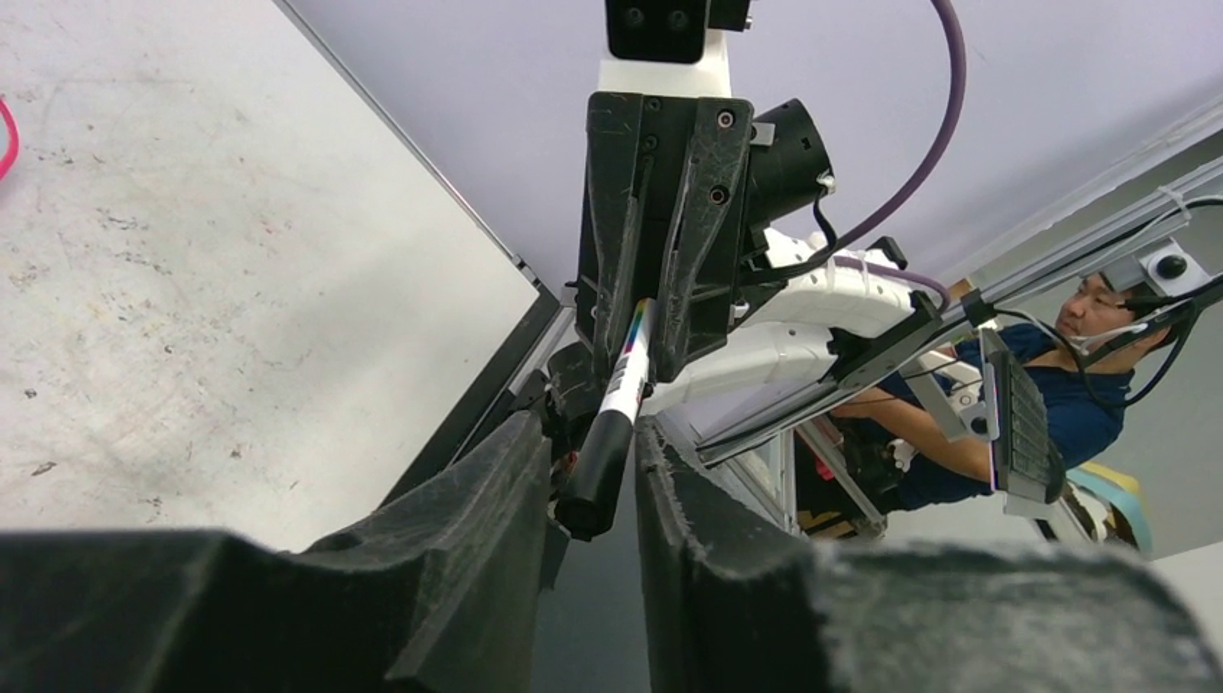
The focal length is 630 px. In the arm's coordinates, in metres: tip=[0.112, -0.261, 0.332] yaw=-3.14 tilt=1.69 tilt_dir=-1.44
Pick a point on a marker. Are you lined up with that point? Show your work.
Marker: pixel (592, 487)
Going straight down, the gripper lands: below the picture
Offset right in the picture ~ -0.002 m
Offset up in the picture ~ -0.023 m (measured in the arm's xy plane; from this camera angle, the point appears above the landing spot)
Picture right, in the arm's axes = (cos(yaw), sin(yaw)) = (cos(-3.14), sin(-3.14)) = (-1.000, -0.002)
Picture up, in the arm's axes = (-sin(yaw), cos(yaw)) = (0.002, -1.000)
Move = offset right * picture right + offset up * picture up = -0.002 * (-1.000, -0.002) + (-0.023) * (0.002, -1.000) = (0.002, 0.023) m
Target = tip + move = (0.112, -0.261) + (0.002, 0.023) = (0.114, -0.238) m
Length of the move = sqrt(0.002**2 + 0.023**2) = 0.023 m
Lined up (within 0.02 m)? 0.023 >= 0.02, so no
